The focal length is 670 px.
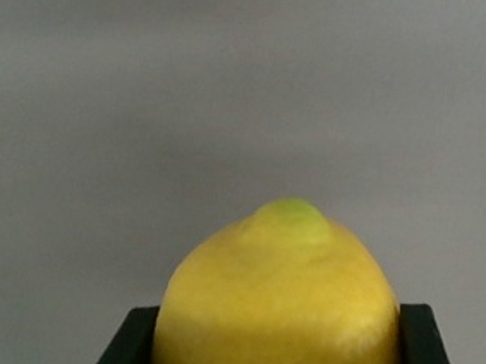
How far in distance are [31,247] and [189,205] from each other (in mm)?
82

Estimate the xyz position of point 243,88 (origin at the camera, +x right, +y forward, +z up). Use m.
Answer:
(0.000, 0.306, 0.043)

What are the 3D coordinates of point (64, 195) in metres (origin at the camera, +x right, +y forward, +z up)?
(-0.085, 0.335, -0.005)

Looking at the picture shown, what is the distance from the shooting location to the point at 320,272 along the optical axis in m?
0.154

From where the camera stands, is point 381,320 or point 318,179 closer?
point 381,320

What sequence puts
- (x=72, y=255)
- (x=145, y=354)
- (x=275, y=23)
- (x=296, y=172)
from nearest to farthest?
1. (x=145, y=354)
2. (x=275, y=23)
3. (x=296, y=172)
4. (x=72, y=255)

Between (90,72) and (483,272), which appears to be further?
(483,272)

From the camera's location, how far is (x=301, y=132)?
1.021 feet

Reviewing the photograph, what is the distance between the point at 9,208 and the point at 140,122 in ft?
0.260

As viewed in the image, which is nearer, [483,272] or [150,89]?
[150,89]

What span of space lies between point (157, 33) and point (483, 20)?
14.7cm

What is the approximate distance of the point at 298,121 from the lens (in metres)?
0.309

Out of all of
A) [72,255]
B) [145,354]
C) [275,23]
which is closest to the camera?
[145,354]

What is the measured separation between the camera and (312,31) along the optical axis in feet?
0.958

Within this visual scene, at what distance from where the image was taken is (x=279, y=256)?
0.512 ft

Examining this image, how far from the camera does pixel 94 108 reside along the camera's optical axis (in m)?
0.316

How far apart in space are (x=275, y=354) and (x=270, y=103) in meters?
0.178

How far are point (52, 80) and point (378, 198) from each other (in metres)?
0.162

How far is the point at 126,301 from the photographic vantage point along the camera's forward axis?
35.5 cm

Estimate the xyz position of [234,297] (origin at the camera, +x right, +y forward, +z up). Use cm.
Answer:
(-0.1, 15.2, -2.5)

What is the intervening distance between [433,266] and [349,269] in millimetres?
189

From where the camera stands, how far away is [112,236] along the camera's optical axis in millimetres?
341

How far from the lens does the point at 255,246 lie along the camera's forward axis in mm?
159
